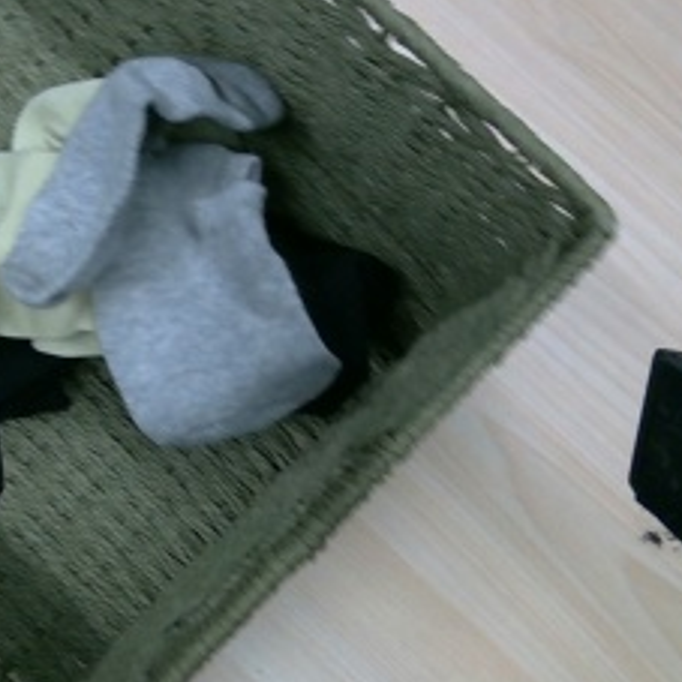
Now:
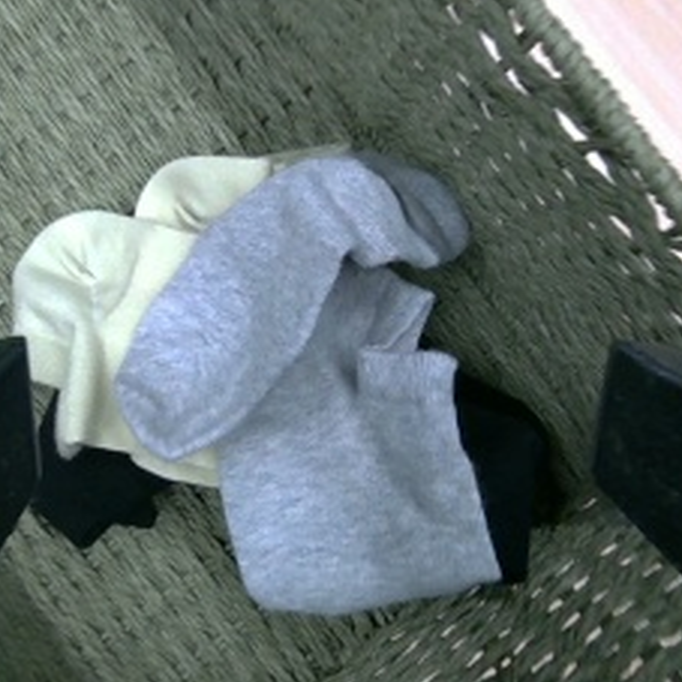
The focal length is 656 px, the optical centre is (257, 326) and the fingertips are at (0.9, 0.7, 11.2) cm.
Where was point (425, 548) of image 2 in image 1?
[263, 343]
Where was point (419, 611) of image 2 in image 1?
[309, 445]
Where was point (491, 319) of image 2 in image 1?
[335, 192]
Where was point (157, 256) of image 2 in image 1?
[32, 175]
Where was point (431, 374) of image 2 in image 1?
[241, 197]
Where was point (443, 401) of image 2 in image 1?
[252, 215]
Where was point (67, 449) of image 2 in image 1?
out of view
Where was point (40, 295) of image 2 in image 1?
out of view
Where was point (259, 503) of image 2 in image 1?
[133, 345]
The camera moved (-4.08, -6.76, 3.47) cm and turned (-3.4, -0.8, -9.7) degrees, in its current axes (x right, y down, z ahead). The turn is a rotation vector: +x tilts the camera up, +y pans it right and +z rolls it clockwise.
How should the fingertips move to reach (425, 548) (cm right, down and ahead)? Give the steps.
Same point in image 1: (263, 343)
Lens distortion: small
Without the rotation = (263, 343) rotated by (3.4, 0.8, 9.7) degrees = (272, 306)
Disparity in y = 306 - 548 = -242 px
Pixels from centre = 306 - 326 = -20 px
Depth = (focal length * move down - pixels from centre * move ahead) / disparity = (656 * (-6.76) - (-20) * 3.47) / (-242) = (-4434.56 - (-69.4)) / (-242) = -4365.16 / (-242) = 18.0 cm
Right of the camera = (x - centre x) * depth / focal length = (425 - 257) * 18.0 / 656 = 4.6 cm
Down from the camera = (y - centre y) * depth / focal length = (548 - 326) * 18.0 / 656 = 6.1 cm
From the fingertips = (right, down, depth) - fingertips = (4.6, 6.1, 18.0) - (0.9, 0.7, 11.2) = (3.7, 5.4, 6.8) cm
Would the fingertips close on that exact spot? no
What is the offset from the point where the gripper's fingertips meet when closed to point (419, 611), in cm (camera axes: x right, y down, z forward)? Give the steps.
Same point in image 1: (309, 445)
Lens distortion: small
Without the rotation = (309, 445) rotated by (3.4, 0.8, 9.7) degrees = (300, 413)
Disparity in y = 413 - 611 = -198 px
Pixels from centre = 413 - 326 = 87 px
Depth = (focal length * move down - pixels from centre * move ahead) / disparity = (656 * (-6.76) - 87 * 3.47) / (-198) = (-4434.56 - 301.89) / (-198) = -4736.45 / (-198) = 23.9 cm
Right of the camera = (x - centre x) * depth / focal length = (419 - 257) * 23.9 / 656 = 5.9 cm
Down from the camera = (y - centre y) * depth / focal length = (611 - 326) * 23.9 / 656 = 10.4 cm
From the fingertips = (right, down, depth) - fingertips = (5.9, 10.4, 23.9) - (0.9, 0.7, 11.2) = (5.0, 9.7, 12.7) cm
Would the fingertips close on that exact spot? no
